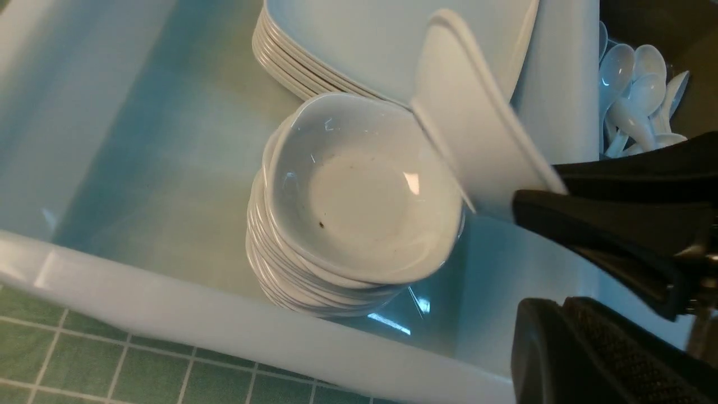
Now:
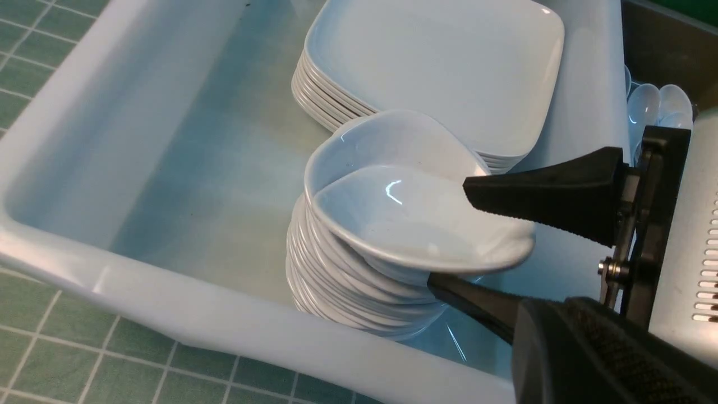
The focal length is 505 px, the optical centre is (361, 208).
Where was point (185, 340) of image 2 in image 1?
[138, 333]
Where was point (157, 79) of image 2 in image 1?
[103, 39]
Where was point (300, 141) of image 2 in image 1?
[262, 103]
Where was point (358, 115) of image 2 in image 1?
[322, 79]
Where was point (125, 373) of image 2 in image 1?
[83, 351]
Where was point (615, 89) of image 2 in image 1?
[588, 56]
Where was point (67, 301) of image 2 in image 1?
hidden
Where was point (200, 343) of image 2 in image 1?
[153, 336]
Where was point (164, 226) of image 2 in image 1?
[118, 198]
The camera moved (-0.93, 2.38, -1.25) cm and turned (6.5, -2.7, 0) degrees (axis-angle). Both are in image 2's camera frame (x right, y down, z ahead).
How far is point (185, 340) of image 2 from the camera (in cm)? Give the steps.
In image 1: (138, 333)
Lens distortion: small
Without the rotation = (138, 333) rotated by (-6.5, 2.7, 0) degrees = (159, 393)
Shift in y = 393 - 340 = 53 px
Pixels from centre = 393 - 208 = 185 px
Depth = (focal length * move down - pixels from centre * move ahead) / shift = (505 * 2.38 - 185 * (-1.25)) / 53 = (1201.9 - (-231.25)) / 53 = 1433.15 / 53 = 27.0 cm
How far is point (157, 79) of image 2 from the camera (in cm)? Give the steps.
In image 1: (103, 39)
Lens distortion: small
Without the rotation = (103, 39) rotated by (-6.5, 2.7, 0) degrees = (140, 104)
Shift in y = 104 - 79 = 25 px
Pixels from centre = 104 - 208 = -104 px
Depth = (focal length * move down - pixels from centre * move ahead) / shift = (505 * 2.38 - (-104) * (-1.25)) / 25 = (1201.9 - 130) / 25 = 1071.9 / 25 = 42.9 cm
